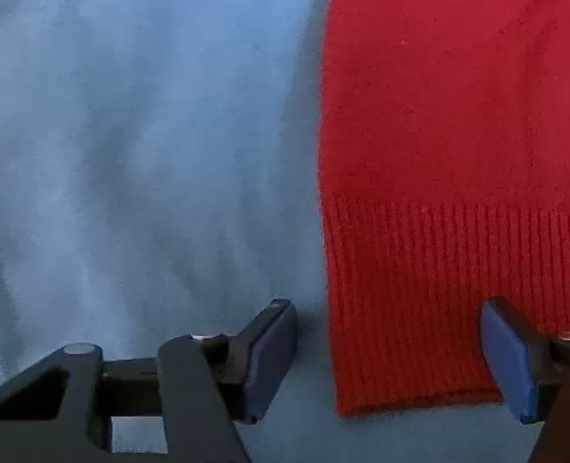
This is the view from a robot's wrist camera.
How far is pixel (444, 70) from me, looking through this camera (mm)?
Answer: 180
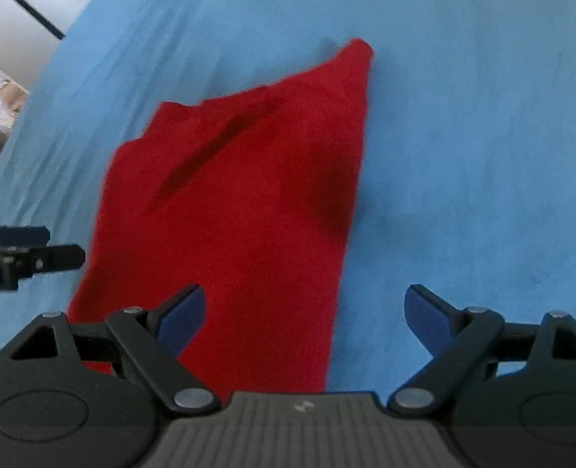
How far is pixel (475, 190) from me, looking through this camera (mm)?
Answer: 185
